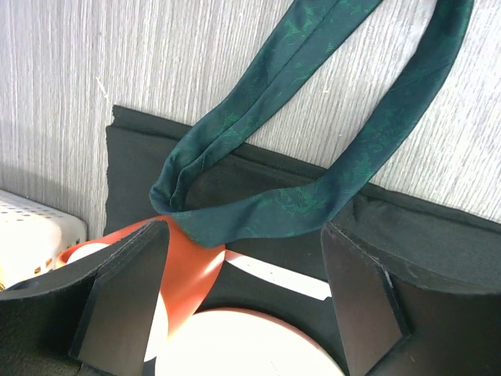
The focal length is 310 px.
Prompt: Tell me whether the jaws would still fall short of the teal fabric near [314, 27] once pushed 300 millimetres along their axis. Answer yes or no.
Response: no

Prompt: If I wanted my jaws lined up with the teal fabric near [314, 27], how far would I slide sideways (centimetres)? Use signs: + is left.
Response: -4.7

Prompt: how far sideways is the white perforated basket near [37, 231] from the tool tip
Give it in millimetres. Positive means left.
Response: +186

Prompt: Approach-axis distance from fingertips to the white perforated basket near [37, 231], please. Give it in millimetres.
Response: 64

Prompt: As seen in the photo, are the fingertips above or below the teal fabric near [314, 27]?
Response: below

